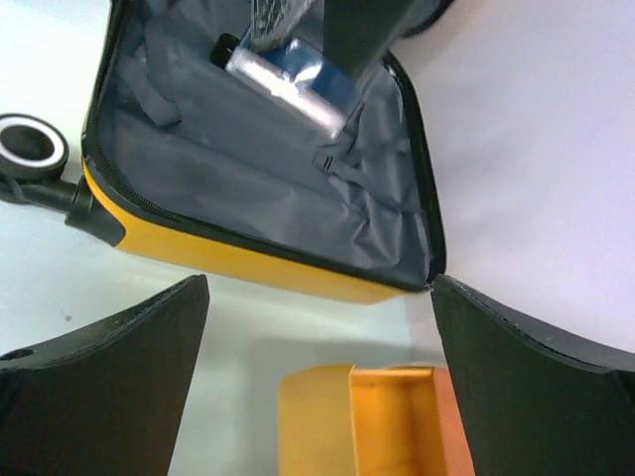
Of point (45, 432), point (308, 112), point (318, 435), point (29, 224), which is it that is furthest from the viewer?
point (29, 224)

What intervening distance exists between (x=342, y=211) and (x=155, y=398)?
443mm

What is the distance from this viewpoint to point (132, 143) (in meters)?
0.379

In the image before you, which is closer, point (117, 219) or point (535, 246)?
point (117, 219)

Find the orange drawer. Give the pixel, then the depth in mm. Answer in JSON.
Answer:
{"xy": [397, 416], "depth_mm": 369}

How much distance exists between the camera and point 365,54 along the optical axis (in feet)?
0.688

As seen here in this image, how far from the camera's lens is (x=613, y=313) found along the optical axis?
15.15 inches

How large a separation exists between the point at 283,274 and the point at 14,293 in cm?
21.6

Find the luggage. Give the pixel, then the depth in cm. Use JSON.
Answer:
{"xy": [268, 187], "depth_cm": 46.9}

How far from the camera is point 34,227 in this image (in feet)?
1.034

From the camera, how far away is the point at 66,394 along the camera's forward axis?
0.224 ft

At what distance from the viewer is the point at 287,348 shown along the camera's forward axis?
43.4 centimetres

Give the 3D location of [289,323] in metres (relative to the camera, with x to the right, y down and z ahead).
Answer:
(-0.038, 0.096, 0.448)

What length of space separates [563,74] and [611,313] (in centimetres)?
29.2

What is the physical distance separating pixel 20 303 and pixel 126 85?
7.62 inches

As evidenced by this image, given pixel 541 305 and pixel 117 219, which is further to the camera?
pixel 541 305

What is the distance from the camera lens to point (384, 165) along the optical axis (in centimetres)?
58.1

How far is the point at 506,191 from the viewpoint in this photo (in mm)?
504

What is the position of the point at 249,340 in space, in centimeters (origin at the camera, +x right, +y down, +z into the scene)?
(-7.6, 10.5, 40.7)
